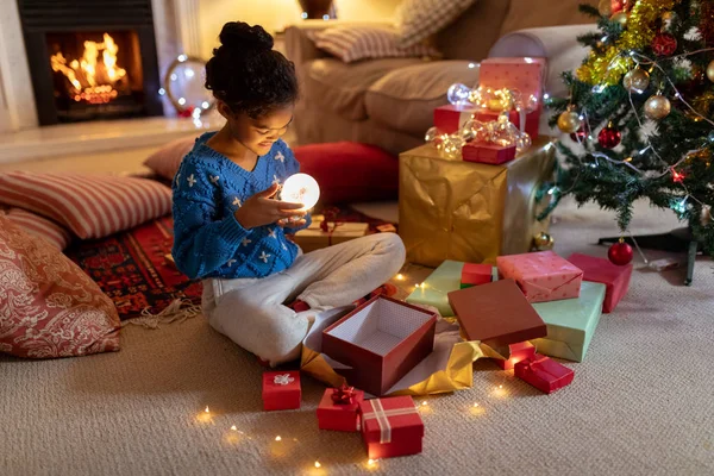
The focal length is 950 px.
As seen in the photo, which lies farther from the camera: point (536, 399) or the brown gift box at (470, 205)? Farther: the brown gift box at (470, 205)
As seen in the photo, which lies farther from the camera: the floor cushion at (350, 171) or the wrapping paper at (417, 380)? Farther: the floor cushion
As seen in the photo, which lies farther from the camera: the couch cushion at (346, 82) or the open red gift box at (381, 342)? Farther: the couch cushion
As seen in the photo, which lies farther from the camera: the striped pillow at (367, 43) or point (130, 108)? Farther: point (130, 108)
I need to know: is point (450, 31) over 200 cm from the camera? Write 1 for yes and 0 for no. 1
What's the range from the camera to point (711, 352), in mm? Maybe 2217 mm.
